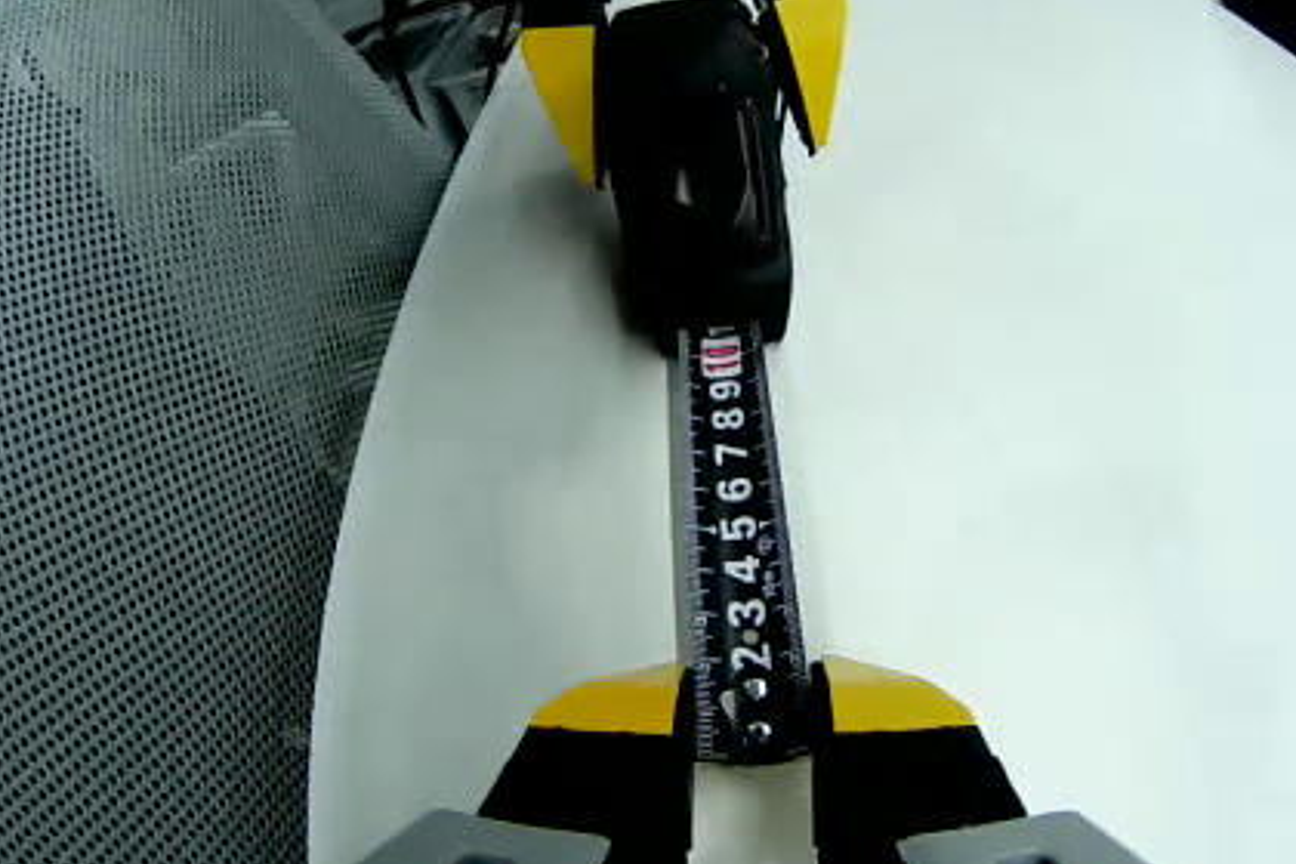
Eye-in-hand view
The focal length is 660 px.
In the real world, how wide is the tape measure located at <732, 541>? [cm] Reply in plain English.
In reality, the tape measure located at <732, 541> is 2.4 centimetres wide.
